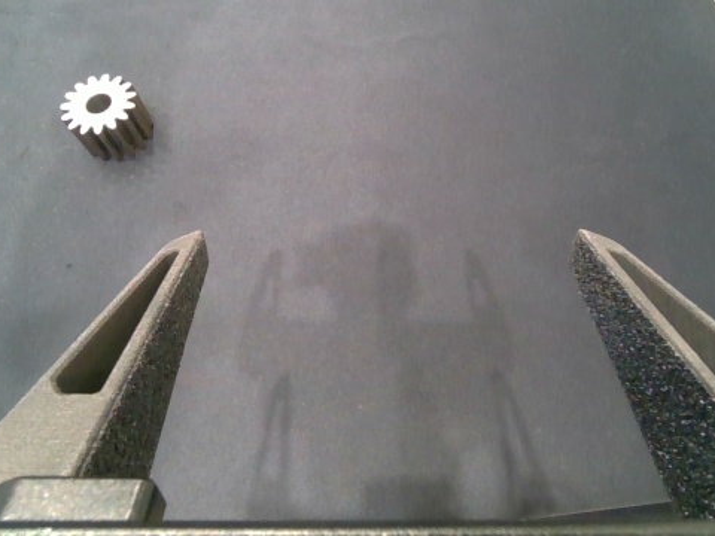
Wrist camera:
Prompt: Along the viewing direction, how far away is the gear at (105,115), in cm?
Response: 26 centimeters

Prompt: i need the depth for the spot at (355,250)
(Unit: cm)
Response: 26 centimeters

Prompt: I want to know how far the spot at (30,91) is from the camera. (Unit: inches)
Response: 12 inches

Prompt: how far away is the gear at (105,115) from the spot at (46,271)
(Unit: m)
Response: 0.09 meters

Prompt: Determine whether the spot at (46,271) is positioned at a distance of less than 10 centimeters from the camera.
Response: No

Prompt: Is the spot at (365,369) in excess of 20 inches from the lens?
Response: No

